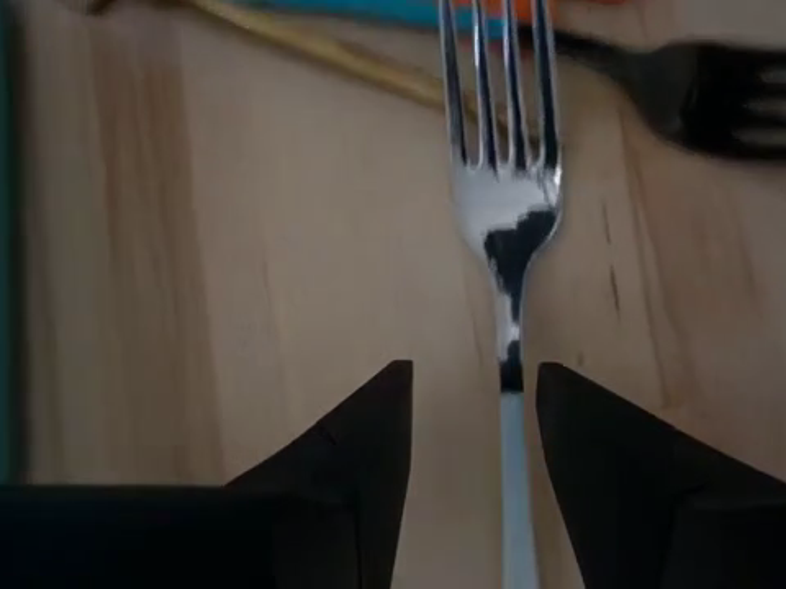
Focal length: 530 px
> To approach the dark fork at pixel [700, 87] from the side facing the silver fork at pixel [506, 187], do I come in from the left or right, in the camera view?
Left.
> To slide the dark fork at pixel [700, 87] toward the centre of the photo, which side of it should I push, right or left?
Right.
